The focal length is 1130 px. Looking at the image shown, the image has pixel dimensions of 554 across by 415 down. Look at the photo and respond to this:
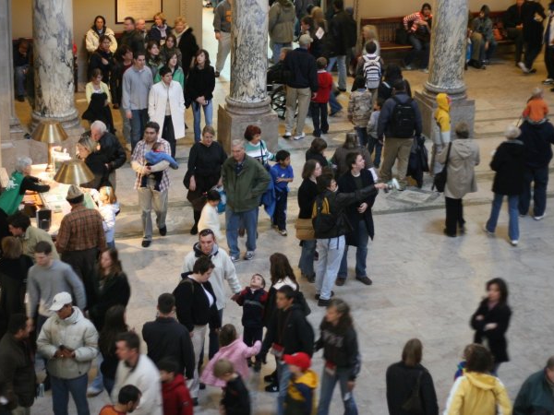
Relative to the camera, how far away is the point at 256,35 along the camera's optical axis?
1550 cm

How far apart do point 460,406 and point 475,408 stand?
108mm

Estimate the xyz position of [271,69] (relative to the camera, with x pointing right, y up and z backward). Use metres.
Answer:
(-0.08, 2.16, -17.75)

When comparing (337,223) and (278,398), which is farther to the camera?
(337,223)

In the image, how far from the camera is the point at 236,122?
1567 cm

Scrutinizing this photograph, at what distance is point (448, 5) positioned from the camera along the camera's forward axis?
16.3 m

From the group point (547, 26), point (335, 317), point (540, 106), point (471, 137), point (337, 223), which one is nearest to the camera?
point (335, 317)

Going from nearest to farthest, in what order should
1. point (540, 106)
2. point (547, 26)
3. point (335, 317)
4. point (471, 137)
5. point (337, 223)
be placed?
point (335, 317)
point (337, 223)
point (540, 106)
point (471, 137)
point (547, 26)

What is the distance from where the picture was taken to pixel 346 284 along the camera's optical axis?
40.4 ft

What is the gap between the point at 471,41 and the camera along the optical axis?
70.5 ft

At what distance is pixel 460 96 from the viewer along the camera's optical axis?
16703 millimetres

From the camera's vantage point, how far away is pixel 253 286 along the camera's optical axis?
9.77m

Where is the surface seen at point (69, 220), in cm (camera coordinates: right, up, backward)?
(-193, -12, -1053)

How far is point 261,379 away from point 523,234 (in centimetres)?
482

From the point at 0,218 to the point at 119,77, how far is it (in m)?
6.09

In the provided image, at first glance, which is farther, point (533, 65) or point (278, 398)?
point (533, 65)

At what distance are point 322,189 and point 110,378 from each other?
3.16 m

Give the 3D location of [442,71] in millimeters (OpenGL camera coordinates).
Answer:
(2431, 1998, -16637)

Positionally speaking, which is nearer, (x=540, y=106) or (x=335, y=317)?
(x=335, y=317)

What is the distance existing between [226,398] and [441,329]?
3.73 meters

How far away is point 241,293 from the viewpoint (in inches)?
390

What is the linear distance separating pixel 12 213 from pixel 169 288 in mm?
1833

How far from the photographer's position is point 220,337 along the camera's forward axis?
912cm
